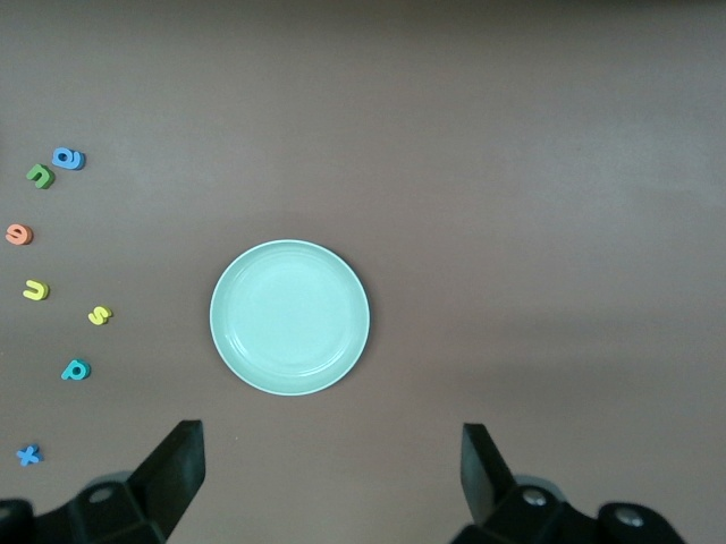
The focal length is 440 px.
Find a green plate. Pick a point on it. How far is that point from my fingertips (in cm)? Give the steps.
Where the fingertips would meet: pixel (336, 433), depth ≈ 16.4 cm
Green plate: pixel (289, 319), depth ≈ 56.9 cm
Forward = object depth - fingertip depth = 56.9 - 16.4 = 40.5 cm
Right of the fingertips ≈ -8.8 cm
Down from the fingertips ≈ -0.1 cm
Distance = sqrt(forward^2 + right^2 + down^2) = sqrt(40.5^2 + (-8.8)^2 + (-0.1)^2) = 41.4 cm
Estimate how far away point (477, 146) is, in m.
0.55
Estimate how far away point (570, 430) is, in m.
0.59
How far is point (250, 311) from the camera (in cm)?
56.5
